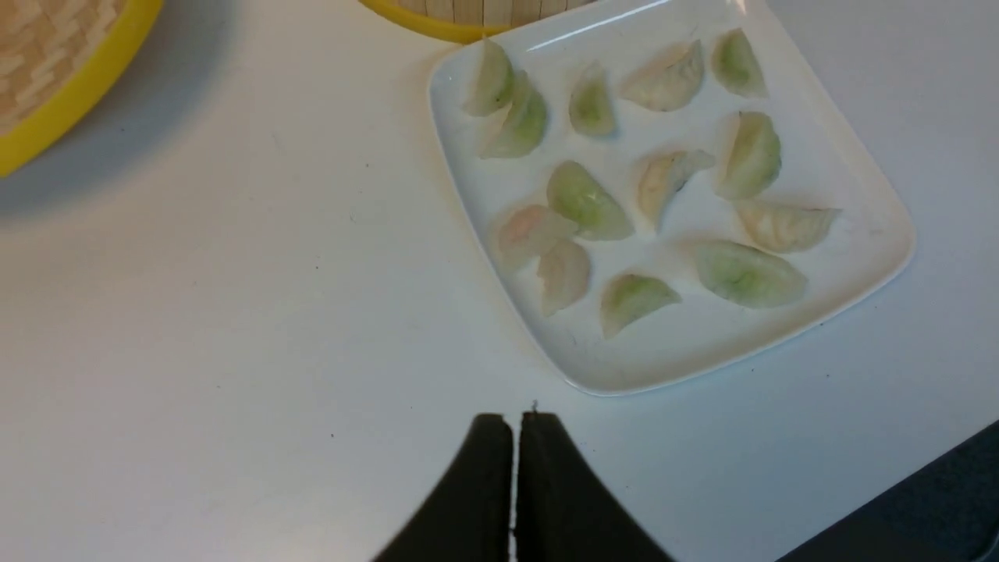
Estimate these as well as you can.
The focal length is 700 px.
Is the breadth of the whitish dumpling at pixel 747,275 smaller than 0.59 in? Nope.
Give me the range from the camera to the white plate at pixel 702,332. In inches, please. About 15.4 in from the camera.
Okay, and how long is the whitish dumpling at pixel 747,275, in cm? Roughly 6.4 cm.
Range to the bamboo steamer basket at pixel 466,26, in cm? Maybe 44.1 cm.
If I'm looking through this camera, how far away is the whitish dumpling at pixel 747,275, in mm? The depth is 388 mm.
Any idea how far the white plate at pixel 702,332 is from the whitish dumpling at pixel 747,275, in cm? 3.9 cm or so.
